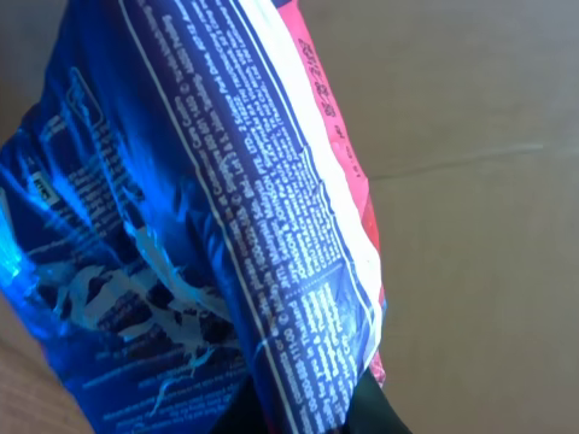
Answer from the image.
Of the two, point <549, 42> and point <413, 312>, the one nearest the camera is point <549, 42>.
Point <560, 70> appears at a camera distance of 202 mm.
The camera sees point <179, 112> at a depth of 62 mm.
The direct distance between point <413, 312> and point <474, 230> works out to 96 mm.
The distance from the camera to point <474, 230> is 275 mm.
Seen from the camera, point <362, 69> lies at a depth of 193 mm.
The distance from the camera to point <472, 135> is 223 mm.
